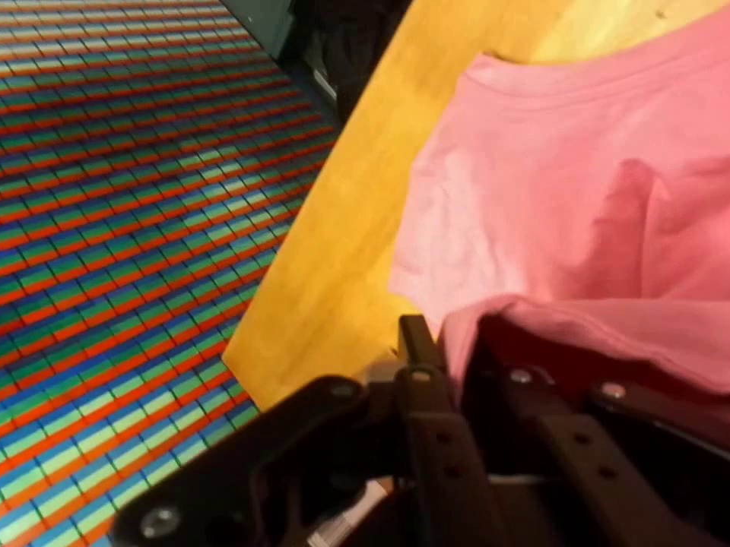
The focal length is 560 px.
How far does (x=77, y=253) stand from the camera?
2.567ft

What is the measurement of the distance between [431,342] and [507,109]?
0.508ft

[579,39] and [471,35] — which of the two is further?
[471,35]

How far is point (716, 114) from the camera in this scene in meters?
0.203

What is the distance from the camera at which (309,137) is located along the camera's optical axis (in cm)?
119.5

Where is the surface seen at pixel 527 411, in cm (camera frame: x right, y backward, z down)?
(3.2, -11.1, 2.7)

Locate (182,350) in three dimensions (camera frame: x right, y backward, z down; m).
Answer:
(-0.258, -0.775, 0.109)

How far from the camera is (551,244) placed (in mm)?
247

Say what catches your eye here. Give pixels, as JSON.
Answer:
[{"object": "pink shirt", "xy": [606, 191]}]

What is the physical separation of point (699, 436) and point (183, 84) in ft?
3.782

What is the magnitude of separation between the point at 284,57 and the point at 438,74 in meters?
1.123

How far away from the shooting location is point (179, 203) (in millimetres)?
923

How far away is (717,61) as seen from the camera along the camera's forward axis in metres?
0.205

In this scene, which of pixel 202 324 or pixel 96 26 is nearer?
pixel 202 324

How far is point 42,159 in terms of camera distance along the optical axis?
844 mm

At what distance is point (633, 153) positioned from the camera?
0.728 feet

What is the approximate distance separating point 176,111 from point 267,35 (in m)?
0.379

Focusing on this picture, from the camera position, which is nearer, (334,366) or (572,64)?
(572,64)
